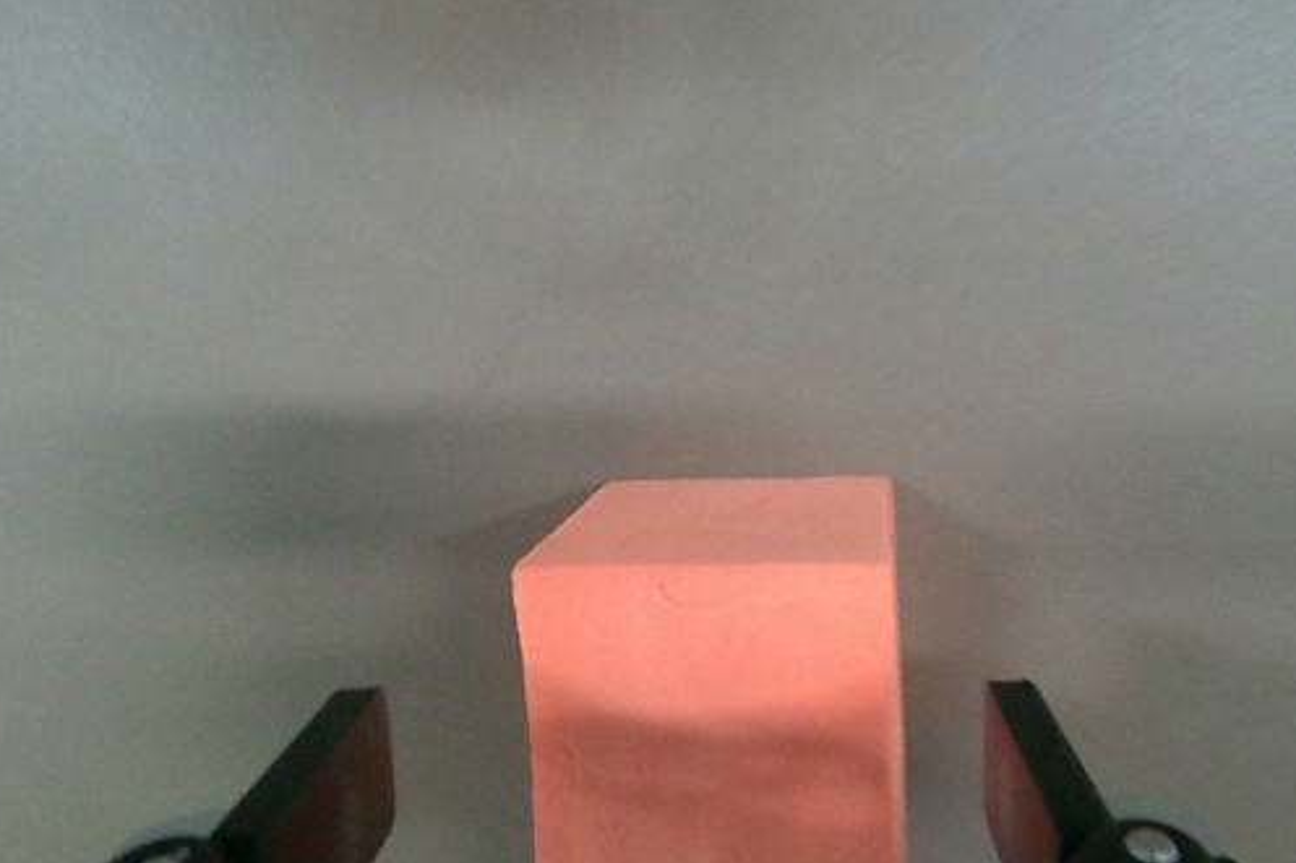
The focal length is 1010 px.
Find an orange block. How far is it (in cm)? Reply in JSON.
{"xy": [707, 624], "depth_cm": 16.1}
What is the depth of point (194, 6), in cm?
22.2
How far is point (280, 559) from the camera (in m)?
0.233
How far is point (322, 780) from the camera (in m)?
0.124
